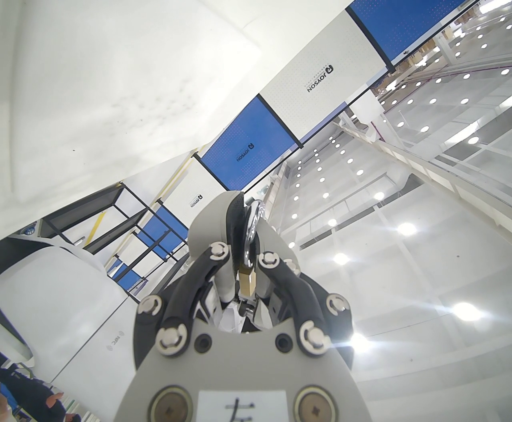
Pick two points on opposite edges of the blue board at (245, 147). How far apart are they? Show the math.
Real size ≈ 148.6 cm
Endpoints: (214, 174), (277, 120)
Apparent size = √((277 - 214)² + (174 - 120)²) = 83 px
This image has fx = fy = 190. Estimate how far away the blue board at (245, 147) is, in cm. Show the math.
Depth = focal length × real size / apparent size = 190 × 148.6 / 83 = 340.2 cm
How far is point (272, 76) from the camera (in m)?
0.499
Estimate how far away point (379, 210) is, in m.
9.017
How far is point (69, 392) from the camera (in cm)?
32.2
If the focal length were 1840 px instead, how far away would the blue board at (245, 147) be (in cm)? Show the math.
Depth = focal length × real size / apparent size = 1840 × 148.6 / 83 = 3294.3 cm
